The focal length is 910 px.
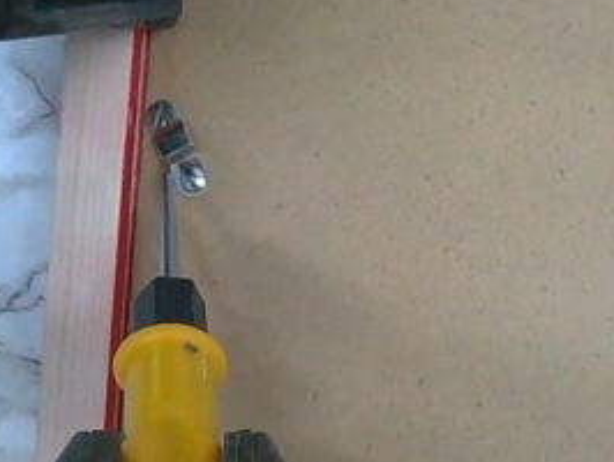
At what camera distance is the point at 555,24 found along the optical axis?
0.661ft

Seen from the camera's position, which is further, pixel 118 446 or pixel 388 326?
pixel 388 326

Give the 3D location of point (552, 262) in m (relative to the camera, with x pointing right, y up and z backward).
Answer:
(0.051, -0.007, -0.197)

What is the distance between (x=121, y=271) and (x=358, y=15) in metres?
0.077

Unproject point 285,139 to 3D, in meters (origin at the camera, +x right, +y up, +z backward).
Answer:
(-0.005, 0.020, -0.204)

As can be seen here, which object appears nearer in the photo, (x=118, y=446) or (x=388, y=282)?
(x=118, y=446)

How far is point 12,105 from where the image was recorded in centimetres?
22.0

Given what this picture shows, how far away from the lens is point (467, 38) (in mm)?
203

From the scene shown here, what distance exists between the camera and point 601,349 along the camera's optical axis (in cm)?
19.5

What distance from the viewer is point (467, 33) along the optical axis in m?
0.203

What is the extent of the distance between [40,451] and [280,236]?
0.255ft

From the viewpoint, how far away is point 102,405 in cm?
20.1

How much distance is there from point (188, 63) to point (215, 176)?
0.026 metres

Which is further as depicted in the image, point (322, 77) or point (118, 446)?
point (322, 77)

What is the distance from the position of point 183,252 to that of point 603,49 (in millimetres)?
99

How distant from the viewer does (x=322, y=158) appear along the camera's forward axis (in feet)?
0.667

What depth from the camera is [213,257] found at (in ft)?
0.669

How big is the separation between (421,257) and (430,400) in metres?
0.031

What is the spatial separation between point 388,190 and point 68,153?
7.6cm

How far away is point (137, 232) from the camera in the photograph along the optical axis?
20.7cm

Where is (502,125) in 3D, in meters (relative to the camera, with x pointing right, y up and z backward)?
(0.041, 0.022, -0.201)
